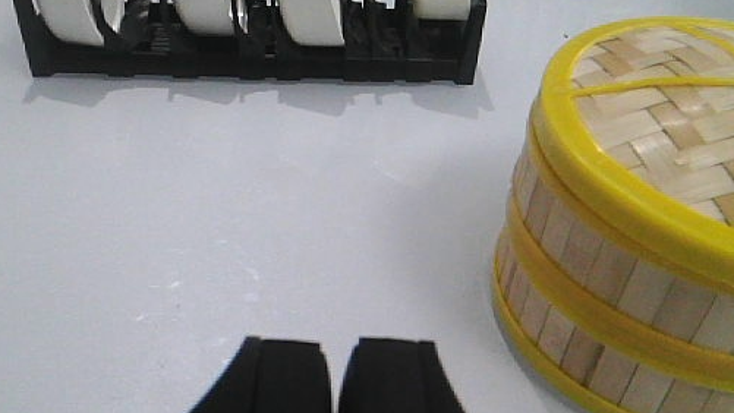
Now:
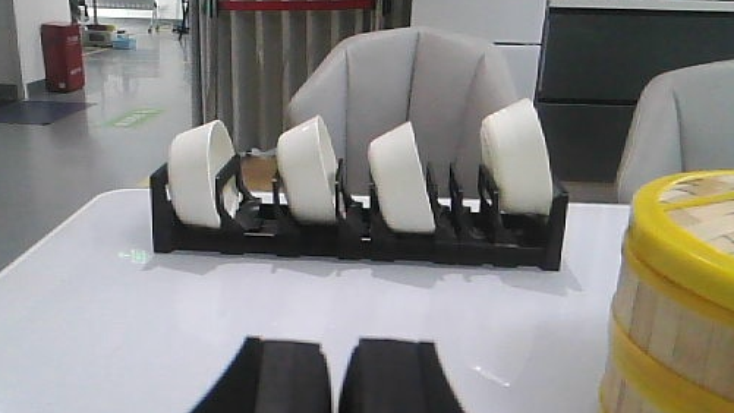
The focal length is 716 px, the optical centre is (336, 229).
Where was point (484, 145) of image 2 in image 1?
out of view
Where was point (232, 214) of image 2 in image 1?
[116, 27]
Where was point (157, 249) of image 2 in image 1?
[35, 73]
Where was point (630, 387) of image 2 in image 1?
[521, 269]
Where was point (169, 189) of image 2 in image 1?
[36, 2]
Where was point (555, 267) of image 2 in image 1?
[469, 80]
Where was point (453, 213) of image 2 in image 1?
[365, 15]
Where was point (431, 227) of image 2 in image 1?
[340, 42]
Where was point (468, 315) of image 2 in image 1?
[376, 150]
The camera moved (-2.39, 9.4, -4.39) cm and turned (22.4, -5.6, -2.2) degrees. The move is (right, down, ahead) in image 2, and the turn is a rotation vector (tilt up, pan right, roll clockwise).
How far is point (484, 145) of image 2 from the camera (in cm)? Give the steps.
Match in image 1: out of view, so can't triangulate
Estimated depth ~ 74.0 cm
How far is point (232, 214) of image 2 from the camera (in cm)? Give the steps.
Match in image 1: (116, 27)
Lens distortion: small
Without the rotation = (116, 27) rotated by (-22.4, 5.6, 2.2) degrees = (199, 307)
Disparity in y = 307 - 214 = 93 px
Pixels from centre = 307 - 229 = 78 px
Depth = (focal length * move down - pixels from centre * move ahead) / disparity = (716 * 9.4 - 78 * (-4.39)) / 93 = (6730.4 - (-342.42)) / 93 = 7072.82 / 93 = 76.1 cm
